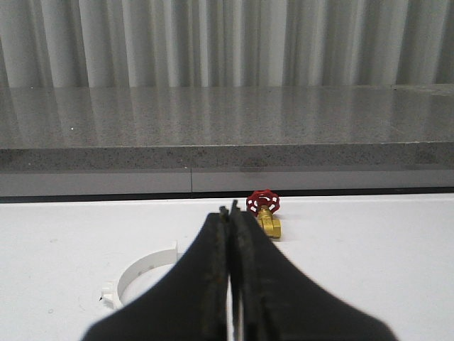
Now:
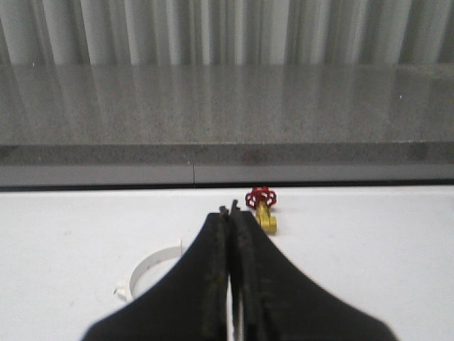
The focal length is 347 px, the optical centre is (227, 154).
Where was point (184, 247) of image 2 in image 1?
[179, 253]
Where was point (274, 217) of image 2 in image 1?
[277, 221]
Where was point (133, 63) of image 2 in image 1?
[131, 85]
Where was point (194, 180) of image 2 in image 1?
[191, 188]
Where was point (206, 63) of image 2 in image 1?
[205, 85]
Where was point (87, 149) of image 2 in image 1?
[79, 153]
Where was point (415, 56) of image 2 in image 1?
[412, 77]
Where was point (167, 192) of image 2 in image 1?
[163, 200]
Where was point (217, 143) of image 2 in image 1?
[216, 146]
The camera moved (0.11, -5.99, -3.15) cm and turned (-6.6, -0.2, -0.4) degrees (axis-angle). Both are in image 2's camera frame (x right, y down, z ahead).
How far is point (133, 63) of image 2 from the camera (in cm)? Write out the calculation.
Same point in image 1: (131, 85)
Lens distortion: small
Corrected for the turn = (131, 85) rotated by (6.6, 0.2, 0.4) degrees = (130, 42)
Parallax in y = 42 − 63 = -21 px
Pixels from centre = 42 − 154 = -112 px
Depth = (focal length × move down − pixels from centre × move ahead) ÷ parallax = (347 × (-5.99) − (-112) × (-3.15)) ÷ (-21) = (-2078.53 − 352.8) ÷ (-21) = -2431.33 ÷ (-21) = 115.8 cm
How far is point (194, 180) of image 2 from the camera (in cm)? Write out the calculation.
Same point in image 1: (191, 188)
Lens distortion: small
Corrected for the turn = (191, 188) rotated by (6.6, 0.2, 0.4) degrees = (192, 148)
Parallax in y = 148 − 180 = -32 px
Pixels from centre = 148 − 154 = -6 px
Depth = (focal length × move down − pixels from centre × move ahead) ÷ parallax = (347 × (-5.99) − (-6) × (-3.15)) ÷ (-32) = (-2078.53 − 18.9) ÷ (-32) = -2097.43 ÷ (-32) = 65.5 cm
